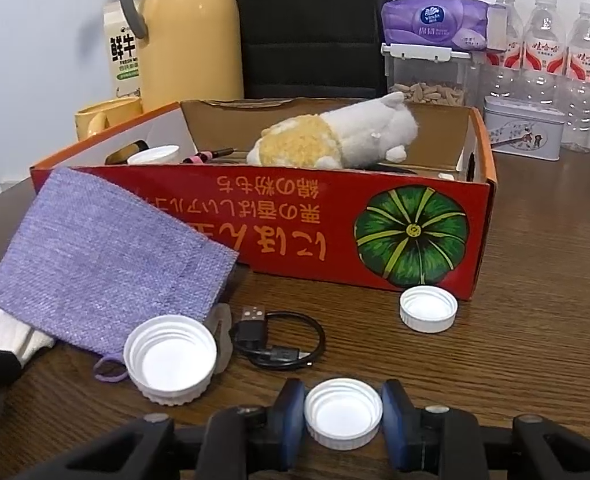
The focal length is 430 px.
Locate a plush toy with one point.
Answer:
(336, 138)

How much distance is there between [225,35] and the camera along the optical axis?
49.6 centimetres

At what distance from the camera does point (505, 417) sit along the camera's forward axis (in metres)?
0.152

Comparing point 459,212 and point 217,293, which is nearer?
point 459,212

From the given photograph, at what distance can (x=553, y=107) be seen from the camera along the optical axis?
0.506 m

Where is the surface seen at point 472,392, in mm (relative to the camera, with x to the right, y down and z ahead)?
(77, 65, 167)

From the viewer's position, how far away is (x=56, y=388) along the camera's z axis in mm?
185

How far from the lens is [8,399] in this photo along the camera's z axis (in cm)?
17.7

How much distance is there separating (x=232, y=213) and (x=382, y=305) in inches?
3.89

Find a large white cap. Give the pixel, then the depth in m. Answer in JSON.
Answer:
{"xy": [170, 360], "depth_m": 0.175}

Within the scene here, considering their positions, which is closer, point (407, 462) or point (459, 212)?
point (407, 462)

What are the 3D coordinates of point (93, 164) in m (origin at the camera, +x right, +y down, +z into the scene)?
(-0.182, -0.071, 0.355)

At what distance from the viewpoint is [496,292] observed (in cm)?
23.1

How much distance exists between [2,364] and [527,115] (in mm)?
559

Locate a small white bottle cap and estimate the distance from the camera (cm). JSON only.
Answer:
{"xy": [343, 419], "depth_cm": 13.2}

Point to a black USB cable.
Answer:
(279,343)

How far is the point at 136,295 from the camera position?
8.47 inches

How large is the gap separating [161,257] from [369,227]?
11.4 centimetres

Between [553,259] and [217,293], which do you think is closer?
[217,293]

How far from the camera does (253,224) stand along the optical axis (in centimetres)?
24.5

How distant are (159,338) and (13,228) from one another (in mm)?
323

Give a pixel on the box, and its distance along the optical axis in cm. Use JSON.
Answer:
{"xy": [284, 230], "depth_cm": 24.0}
